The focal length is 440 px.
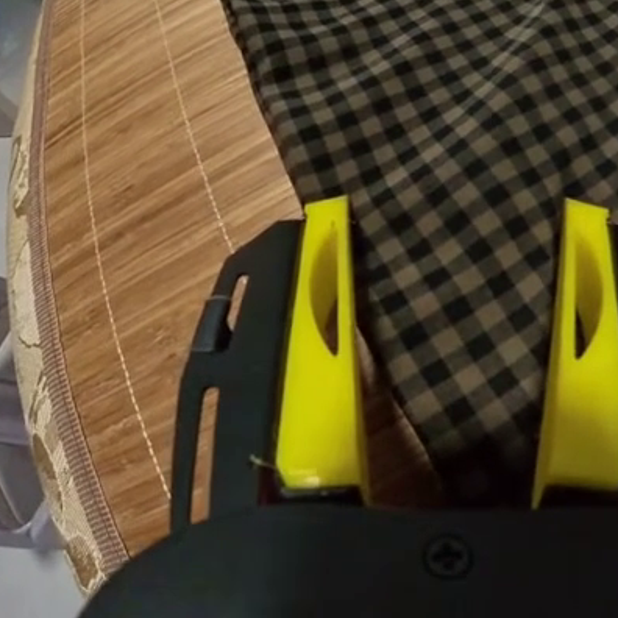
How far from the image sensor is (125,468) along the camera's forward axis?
0.204 m

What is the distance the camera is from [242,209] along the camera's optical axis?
21.9cm

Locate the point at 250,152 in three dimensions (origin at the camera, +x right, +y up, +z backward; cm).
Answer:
(-3.4, 8.1, -22.7)

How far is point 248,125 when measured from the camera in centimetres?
23.3

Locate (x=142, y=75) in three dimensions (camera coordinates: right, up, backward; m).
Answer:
(-0.126, 0.153, -0.279)

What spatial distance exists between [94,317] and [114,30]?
0.802 feet

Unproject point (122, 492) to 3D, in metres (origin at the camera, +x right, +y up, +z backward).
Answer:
(-0.092, -0.088, -0.202)

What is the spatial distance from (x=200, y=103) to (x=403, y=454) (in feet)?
0.728

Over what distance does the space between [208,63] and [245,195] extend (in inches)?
4.46

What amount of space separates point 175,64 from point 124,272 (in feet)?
0.481

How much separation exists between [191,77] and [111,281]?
13.7 cm

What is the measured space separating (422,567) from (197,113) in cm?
25.9

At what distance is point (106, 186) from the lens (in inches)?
10.06

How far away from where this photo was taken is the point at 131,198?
0.245 meters

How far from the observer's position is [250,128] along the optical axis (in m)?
0.232

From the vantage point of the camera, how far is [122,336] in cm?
22.2

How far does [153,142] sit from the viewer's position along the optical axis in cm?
25.3

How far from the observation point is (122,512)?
0.200 meters
